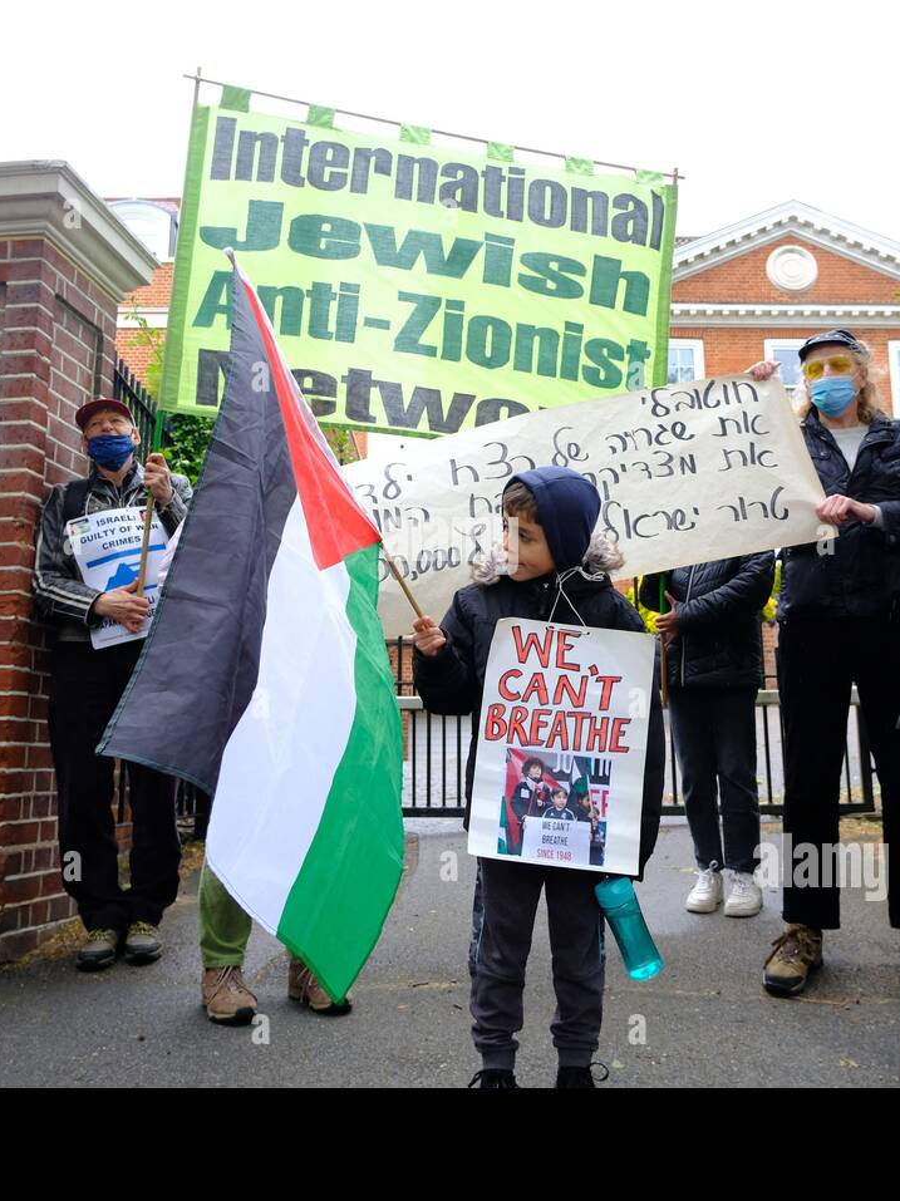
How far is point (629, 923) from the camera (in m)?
2.654
